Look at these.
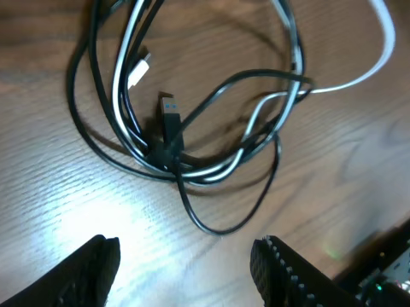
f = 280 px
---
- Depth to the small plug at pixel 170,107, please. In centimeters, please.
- 20.5cm
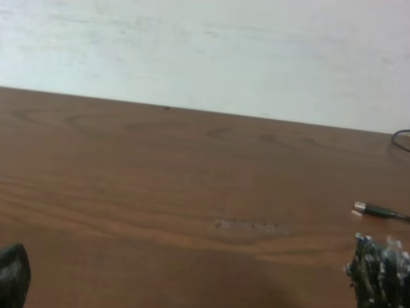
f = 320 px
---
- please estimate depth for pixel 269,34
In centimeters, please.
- 55.2cm
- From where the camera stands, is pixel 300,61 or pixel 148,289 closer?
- pixel 148,289
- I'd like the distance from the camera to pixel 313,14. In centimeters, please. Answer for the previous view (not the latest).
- 25.8cm
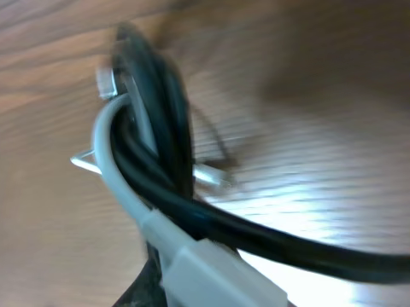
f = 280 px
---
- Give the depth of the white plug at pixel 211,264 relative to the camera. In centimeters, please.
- 6.3cm
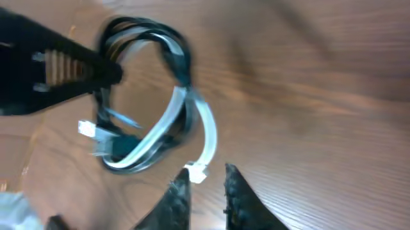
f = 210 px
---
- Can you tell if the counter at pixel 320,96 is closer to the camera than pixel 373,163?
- no
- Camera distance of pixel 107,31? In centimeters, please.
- 18.1cm
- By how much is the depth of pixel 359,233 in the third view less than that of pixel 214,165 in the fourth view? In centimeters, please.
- 17.3cm
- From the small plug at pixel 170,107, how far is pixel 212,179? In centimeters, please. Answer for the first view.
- 7.4cm
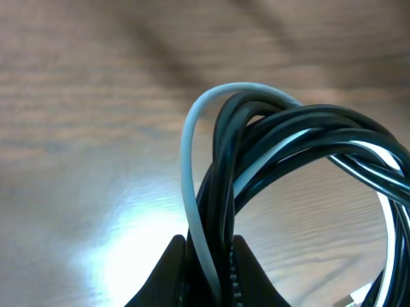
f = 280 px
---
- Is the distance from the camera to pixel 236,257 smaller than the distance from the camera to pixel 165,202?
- yes
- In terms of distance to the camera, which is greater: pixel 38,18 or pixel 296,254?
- pixel 296,254
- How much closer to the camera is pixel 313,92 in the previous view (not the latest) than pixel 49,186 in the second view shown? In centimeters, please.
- 11.4cm
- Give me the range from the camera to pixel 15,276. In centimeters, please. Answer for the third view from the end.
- 25.2cm
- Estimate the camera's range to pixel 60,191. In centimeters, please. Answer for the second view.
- 37.2cm
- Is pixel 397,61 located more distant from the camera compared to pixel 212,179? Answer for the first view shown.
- yes
